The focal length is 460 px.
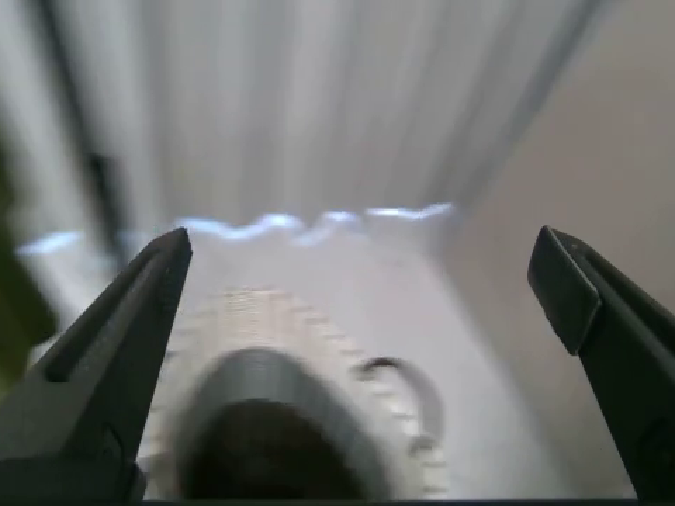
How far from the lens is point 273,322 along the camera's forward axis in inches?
30.32

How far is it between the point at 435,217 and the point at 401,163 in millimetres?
369

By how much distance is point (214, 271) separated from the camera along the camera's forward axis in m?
1.30

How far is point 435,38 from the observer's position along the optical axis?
42.10 inches

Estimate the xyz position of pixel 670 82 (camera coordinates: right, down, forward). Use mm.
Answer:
(659, -339, 899)

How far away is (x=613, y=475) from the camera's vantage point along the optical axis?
103.4 cm

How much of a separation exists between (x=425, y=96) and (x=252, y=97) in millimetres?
455

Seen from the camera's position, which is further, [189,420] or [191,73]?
[191,73]

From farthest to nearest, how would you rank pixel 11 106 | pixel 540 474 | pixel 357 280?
pixel 357 280, pixel 540 474, pixel 11 106

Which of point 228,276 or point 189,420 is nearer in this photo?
point 189,420

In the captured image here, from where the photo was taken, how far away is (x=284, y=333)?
2.567 ft

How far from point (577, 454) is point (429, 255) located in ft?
2.32

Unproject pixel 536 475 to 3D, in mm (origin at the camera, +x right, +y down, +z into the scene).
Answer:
(488, 547, 1111)

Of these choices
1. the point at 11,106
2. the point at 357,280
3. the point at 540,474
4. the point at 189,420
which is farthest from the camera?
the point at 357,280

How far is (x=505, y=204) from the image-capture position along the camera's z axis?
50.58 inches

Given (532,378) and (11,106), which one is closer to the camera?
(11,106)

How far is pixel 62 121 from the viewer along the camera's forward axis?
0.94m

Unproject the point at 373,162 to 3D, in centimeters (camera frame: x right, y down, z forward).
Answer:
(10.4, -26.6, 132.9)

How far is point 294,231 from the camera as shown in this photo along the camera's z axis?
58.33 inches

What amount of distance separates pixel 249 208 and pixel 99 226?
1.352ft

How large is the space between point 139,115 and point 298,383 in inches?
26.71

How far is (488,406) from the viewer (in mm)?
1208

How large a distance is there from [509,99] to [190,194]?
0.94m
